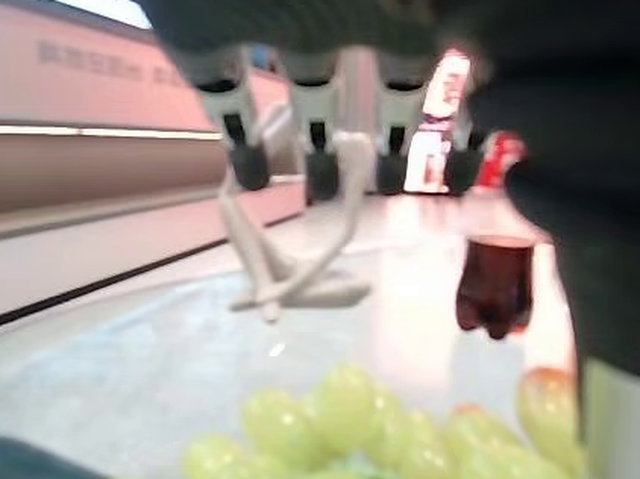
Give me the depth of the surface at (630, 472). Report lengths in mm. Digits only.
57
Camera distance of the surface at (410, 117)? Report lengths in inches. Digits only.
6.1
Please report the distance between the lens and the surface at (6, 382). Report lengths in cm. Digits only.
27.5
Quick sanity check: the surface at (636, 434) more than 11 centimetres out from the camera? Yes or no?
No
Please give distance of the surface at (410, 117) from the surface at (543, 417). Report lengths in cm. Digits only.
10.1
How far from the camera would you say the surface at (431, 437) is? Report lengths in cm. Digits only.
15.2
